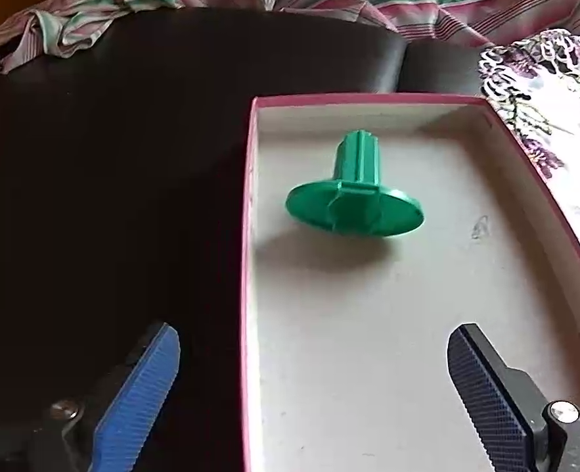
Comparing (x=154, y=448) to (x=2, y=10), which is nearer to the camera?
(x=154, y=448)

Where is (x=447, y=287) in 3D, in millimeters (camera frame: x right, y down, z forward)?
(86, 29, 210)

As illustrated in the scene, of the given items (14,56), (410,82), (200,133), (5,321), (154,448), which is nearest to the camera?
(154,448)

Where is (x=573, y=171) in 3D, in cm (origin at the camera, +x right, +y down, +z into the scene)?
(24.1, -5.3, 27.9)

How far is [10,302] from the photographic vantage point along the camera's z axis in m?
0.217

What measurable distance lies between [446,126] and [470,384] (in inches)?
9.70

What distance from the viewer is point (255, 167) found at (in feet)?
0.863

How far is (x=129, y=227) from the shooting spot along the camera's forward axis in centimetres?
25.4

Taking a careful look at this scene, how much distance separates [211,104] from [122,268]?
0.176 m

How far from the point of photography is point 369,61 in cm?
38.9

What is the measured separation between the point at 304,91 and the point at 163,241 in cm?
19.3

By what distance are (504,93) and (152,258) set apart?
35.2 centimetres

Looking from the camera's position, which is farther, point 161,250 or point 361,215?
point 161,250

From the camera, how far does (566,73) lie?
38.6 cm

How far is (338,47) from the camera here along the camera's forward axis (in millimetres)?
409

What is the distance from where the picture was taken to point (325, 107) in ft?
0.936

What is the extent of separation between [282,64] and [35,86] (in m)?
0.302

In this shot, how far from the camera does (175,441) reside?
17.0cm

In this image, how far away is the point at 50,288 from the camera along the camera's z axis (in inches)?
8.81

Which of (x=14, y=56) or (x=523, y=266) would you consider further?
(x=14, y=56)

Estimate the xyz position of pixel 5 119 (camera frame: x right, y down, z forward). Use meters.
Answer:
(-0.320, -0.124, 0.356)

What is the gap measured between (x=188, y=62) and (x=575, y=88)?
44.8cm

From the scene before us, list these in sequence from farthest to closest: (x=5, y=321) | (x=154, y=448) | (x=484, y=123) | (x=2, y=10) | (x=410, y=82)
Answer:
(x=2, y=10) > (x=410, y=82) > (x=484, y=123) > (x=5, y=321) > (x=154, y=448)
